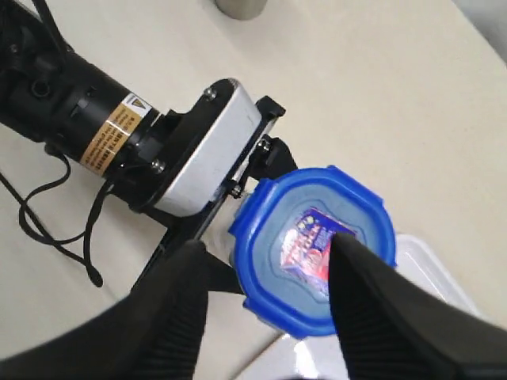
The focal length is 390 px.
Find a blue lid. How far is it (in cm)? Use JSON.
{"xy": [283, 226], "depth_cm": 20.5}
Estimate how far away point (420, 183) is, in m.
0.452
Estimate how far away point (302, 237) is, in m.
0.206
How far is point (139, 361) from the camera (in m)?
0.057
